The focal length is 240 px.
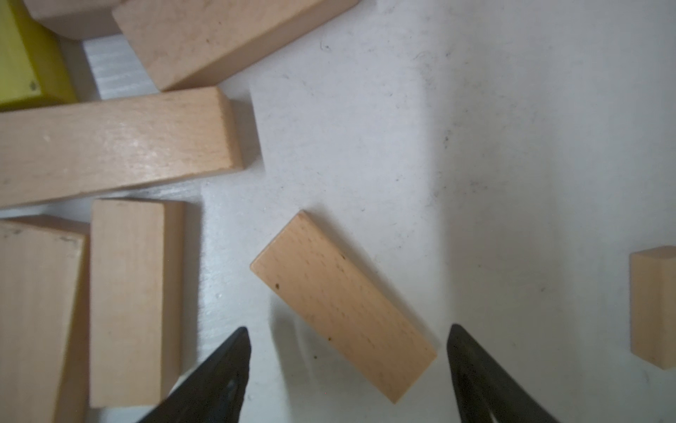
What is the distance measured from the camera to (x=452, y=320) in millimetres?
138

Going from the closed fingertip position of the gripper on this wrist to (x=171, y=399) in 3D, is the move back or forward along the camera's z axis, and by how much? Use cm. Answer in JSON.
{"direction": "back", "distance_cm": 3.3}

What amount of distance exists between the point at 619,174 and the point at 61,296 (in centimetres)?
29.3

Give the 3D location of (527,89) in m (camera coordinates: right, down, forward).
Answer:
(0.104, -0.062, 0.133)

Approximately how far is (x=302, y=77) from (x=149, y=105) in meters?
0.062

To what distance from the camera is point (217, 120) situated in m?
0.093

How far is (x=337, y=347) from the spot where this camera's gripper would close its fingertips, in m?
0.014

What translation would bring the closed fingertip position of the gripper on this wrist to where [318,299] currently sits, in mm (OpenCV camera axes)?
(-11, -14, 7)

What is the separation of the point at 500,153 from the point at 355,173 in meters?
0.084

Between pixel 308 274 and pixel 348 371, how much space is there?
65mm

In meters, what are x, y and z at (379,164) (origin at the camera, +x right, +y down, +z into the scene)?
(0.019, -0.021, 0.120)

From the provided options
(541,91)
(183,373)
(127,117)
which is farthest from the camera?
(541,91)

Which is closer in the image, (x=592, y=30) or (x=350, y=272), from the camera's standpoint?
(x=350, y=272)

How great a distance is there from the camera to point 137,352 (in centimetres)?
9.7

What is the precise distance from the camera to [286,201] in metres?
0.113

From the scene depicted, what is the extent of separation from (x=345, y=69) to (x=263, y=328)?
12.5 cm

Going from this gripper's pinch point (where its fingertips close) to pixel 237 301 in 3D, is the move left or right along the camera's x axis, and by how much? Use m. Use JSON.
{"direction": "left", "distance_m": 0.051}

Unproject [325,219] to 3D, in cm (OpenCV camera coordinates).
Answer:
(-0.8, 0.5, 11.7)

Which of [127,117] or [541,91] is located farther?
[541,91]

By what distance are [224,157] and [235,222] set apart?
30mm

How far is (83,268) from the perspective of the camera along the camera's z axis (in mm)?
93

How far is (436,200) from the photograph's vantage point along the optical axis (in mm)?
128

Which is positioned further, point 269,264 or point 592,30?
point 592,30

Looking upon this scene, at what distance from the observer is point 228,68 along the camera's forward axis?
100mm

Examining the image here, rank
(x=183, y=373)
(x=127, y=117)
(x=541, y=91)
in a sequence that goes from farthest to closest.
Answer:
1. (x=541, y=91)
2. (x=183, y=373)
3. (x=127, y=117)

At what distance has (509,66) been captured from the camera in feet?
0.424

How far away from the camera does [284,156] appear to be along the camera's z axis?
0.364 feet
